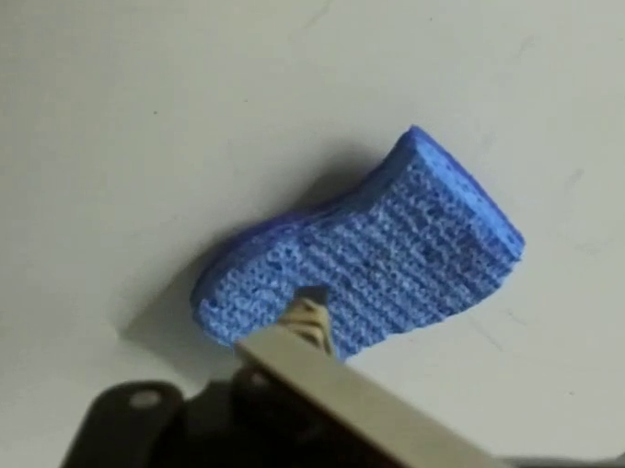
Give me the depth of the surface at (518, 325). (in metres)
Its depth is about 0.282 m.
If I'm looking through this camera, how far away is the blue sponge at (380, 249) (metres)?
That's 0.233 m.
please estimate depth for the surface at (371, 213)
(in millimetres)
Around 224 mm.
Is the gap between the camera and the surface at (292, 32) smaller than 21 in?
Yep.
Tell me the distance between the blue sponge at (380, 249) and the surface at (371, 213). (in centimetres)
Best guess: 1.6 cm.
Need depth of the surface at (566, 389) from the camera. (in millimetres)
Around 304 mm.
